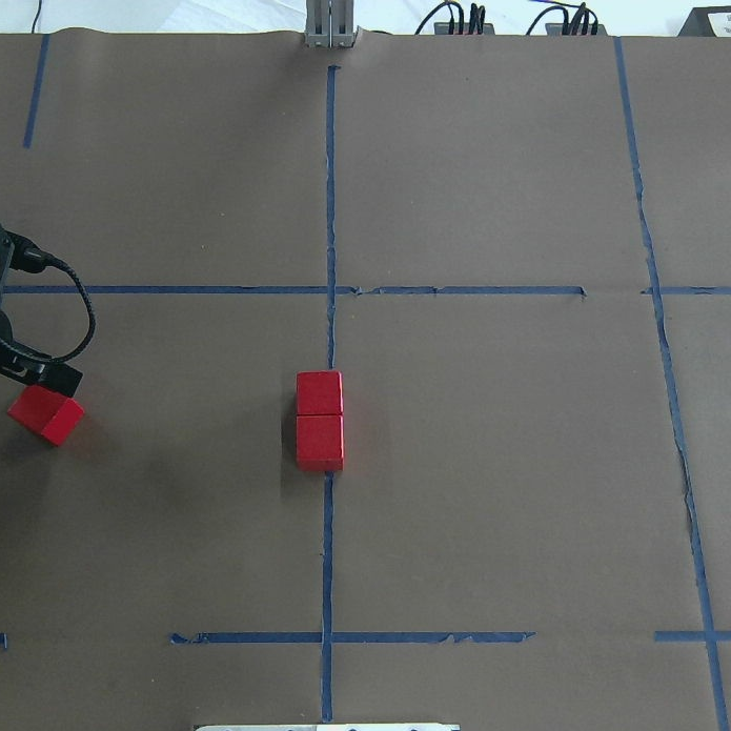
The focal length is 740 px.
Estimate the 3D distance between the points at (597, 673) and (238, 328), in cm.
54.3
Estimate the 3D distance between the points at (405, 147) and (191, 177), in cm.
28.3
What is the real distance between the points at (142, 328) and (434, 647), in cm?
49.1
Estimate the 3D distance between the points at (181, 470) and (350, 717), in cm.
31.3
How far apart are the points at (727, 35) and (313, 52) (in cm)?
59.0
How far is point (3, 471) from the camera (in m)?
0.819
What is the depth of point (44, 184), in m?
0.946
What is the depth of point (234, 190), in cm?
94.6
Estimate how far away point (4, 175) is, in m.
0.952
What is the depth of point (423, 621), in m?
0.763
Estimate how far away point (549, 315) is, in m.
0.891
